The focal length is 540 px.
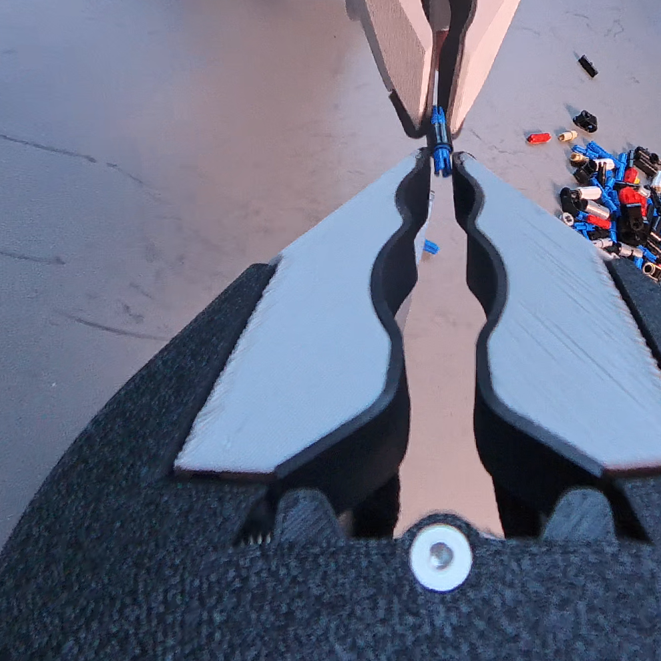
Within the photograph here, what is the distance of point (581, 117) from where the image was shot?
0.927 feet

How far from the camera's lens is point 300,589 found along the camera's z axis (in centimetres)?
5.8

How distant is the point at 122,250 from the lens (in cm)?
19.2

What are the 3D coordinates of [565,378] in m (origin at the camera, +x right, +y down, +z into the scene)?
(0.033, 0.006, 0.072)

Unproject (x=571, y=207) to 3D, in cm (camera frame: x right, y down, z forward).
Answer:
(12.9, -6.6, 26.0)

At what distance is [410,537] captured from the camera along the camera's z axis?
6.0cm

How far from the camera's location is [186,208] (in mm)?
201

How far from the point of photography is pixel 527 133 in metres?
0.272

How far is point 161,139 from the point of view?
0.667 feet

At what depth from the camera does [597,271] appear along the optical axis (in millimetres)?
86

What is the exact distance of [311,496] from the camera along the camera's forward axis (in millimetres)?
67

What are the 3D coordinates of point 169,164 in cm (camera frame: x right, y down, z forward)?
(-5.5, -6.3, 20.3)
